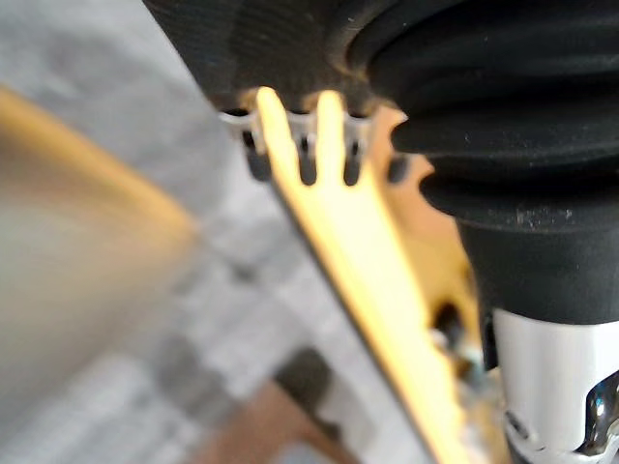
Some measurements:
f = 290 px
Prompt: Quick check: how far is the point at <529, 273> from the point at <434, 73>, in cm? Answer in a sentence.
Response: Going straight from the point at <529, 273> to the point at <434, 73> covers 5.1 centimetres.

Prompt: how far apart the point at <434, 148> and the point at <581, 331>
Use cm. Answer in a sentence.
Response: A straight line from the point at <434, 148> to the point at <581, 331> would be 5.7 centimetres long.

Prompt: Depth of the point at <581, 331> from the viewer, in cm? Answer in a sentence.
Response: The camera is separated from the point at <581, 331> by 7.0 centimetres.

Prompt: How far does the point at <435, 159> lie from the point of view of this shot, in cm? Answer in a sentence.
Response: The photo places the point at <435, 159> at a depth of 7.0 centimetres.

Prompt: In this image, is the point at <561, 284> over 9 centimetres away from the camera?
Response: No.

Prompt: Length of the straight line joining the point at <272, 45> and the point at <561, 284>, in cm? Answer in a sentence.
Response: The Euclidean distance from the point at <272, 45> to the point at <561, 284> measures 9.0 centimetres.

Prompt: Depth reading at the point at <529, 273>, in cm? Answer in a sentence.
Response: The camera is separated from the point at <529, 273> by 7.0 centimetres.

Prompt: How far away does the point at <272, 45> sit from the point where this was shot, in cm? Answer in a sentence.
Response: By my estimate, the point at <272, 45> is 7.4 centimetres from the camera.

